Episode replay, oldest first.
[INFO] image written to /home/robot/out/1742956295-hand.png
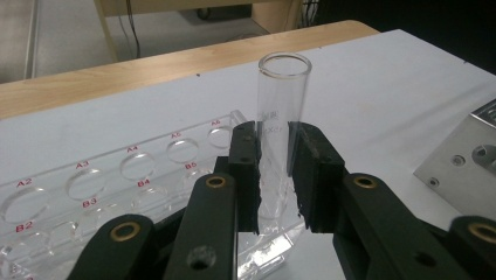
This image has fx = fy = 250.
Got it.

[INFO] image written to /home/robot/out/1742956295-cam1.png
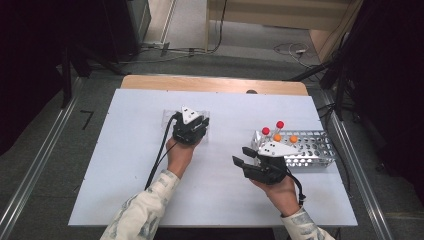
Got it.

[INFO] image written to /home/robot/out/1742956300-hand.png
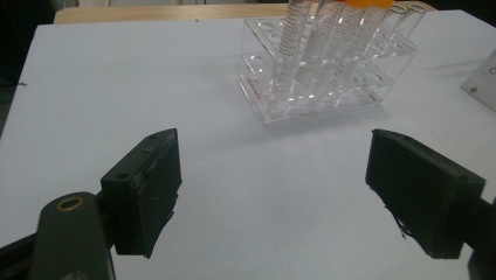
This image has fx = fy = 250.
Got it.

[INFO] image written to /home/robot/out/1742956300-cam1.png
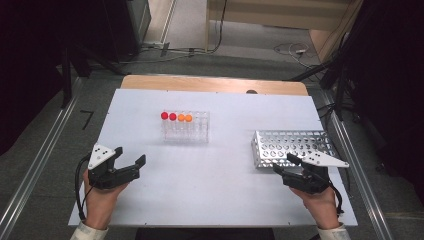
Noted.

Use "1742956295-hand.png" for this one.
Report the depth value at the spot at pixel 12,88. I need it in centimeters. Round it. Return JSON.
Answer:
{"result_cm": 30}
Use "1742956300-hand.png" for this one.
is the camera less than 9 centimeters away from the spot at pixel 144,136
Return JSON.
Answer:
{"result": false}
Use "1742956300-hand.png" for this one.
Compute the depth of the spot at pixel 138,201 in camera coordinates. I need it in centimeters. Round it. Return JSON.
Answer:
{"result_cm": 6}
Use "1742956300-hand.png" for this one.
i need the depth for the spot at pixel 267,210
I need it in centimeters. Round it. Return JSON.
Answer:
{"result_cm": 19}
